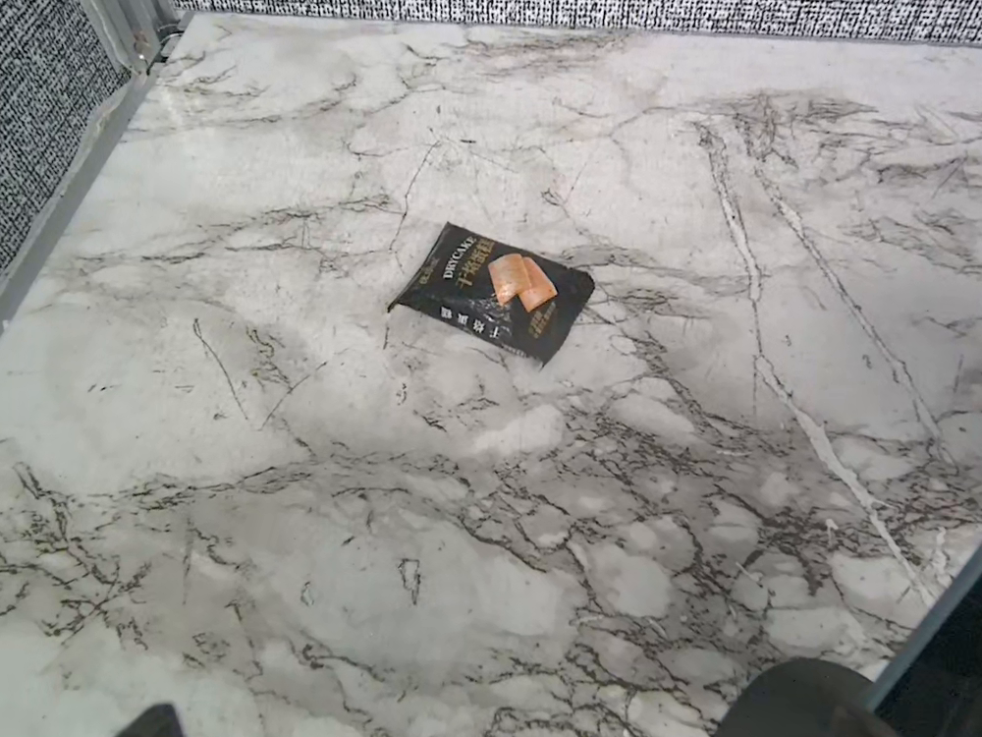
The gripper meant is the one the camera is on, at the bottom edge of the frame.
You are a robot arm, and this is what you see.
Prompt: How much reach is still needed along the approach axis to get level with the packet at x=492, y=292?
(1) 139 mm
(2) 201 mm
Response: (2) 201 mm

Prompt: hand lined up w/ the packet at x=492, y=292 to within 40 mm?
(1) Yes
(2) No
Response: (1) Yes

